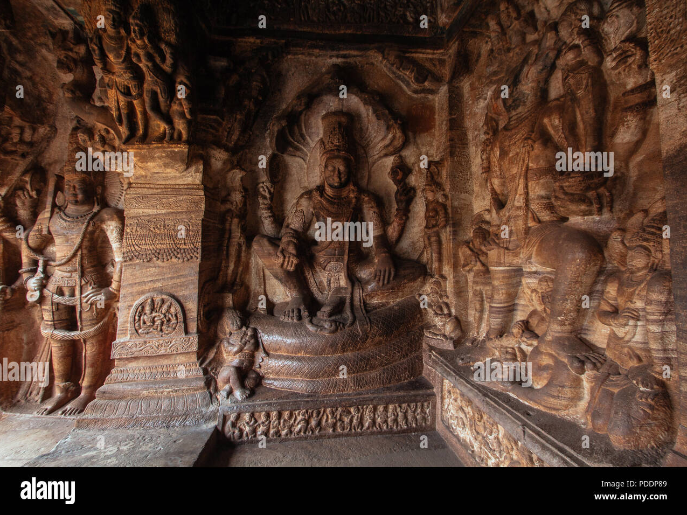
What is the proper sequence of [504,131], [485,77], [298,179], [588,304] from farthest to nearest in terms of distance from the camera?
[298,179] > [485,77] > [504,131] > [588,304]

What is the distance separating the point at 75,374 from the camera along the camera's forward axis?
3779 millimetres

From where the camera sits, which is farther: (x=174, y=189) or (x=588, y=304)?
(x=174, y=189)

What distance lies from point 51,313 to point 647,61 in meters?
6.17

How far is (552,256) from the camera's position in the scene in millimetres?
2489

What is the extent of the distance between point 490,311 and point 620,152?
1768 millimetres

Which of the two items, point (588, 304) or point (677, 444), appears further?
point (588, 304)

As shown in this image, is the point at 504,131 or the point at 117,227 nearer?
the point at 504,131

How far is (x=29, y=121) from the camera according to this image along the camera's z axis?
12.2 feet

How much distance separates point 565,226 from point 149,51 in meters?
4.32

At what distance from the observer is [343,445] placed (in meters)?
3.21

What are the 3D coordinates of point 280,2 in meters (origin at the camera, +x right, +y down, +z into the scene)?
(-0.88, -3.58, 4.16)

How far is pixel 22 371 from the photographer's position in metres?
3.73

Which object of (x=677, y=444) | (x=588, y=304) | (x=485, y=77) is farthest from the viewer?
(x=485, y=77)

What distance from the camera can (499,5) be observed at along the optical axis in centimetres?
322

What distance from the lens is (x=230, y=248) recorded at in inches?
157

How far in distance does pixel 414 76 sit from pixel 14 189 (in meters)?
5.43

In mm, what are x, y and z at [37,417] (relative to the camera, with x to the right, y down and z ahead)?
(-3593, 1880, 3486)

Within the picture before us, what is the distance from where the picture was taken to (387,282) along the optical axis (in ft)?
12.9

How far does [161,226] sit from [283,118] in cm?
214

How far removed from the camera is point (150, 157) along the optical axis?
345 cm

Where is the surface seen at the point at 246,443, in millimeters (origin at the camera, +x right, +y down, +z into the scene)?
(-1046, 1998, 3198)

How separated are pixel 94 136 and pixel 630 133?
18.4ft
